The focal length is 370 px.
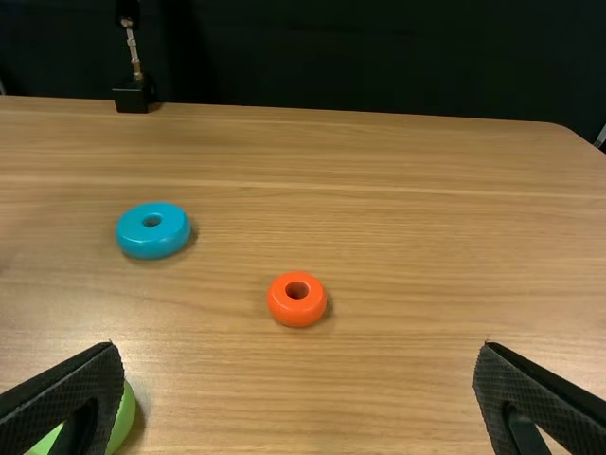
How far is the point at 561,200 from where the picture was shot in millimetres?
423

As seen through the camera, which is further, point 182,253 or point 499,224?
point 499,224

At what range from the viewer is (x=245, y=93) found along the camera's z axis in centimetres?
70.4

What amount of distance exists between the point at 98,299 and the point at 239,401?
0.14 meters

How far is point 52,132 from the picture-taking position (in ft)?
1.59

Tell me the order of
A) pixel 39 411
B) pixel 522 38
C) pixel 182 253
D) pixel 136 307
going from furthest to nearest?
1. pixel 522 38
2. pixel 182 253
3. pixel 136 307
4. pixel 39 411

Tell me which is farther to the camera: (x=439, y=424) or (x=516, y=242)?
(x=516, y=242)

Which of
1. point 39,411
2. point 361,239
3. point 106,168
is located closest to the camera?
point 39,411

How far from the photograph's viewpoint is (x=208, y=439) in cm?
20.5

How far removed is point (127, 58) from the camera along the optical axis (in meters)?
0.67

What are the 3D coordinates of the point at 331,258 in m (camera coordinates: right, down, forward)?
(0.031, 0.026, 0.326)

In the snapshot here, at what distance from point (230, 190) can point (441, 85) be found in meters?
0.49

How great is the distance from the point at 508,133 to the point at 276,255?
458mm

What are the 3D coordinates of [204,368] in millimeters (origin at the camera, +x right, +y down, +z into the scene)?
(-60, 90, 238)

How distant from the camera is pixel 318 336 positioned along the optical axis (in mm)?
262

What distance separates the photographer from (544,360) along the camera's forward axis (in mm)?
256

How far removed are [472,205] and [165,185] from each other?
1.110ft

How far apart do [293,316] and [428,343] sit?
10.0 cm

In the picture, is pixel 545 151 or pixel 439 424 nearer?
pixel 439 424

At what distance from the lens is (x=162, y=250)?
306mm

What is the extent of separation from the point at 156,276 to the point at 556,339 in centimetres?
31.1

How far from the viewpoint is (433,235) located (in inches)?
14.15

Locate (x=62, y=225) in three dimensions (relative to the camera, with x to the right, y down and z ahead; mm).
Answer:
(-219, -4, 340)
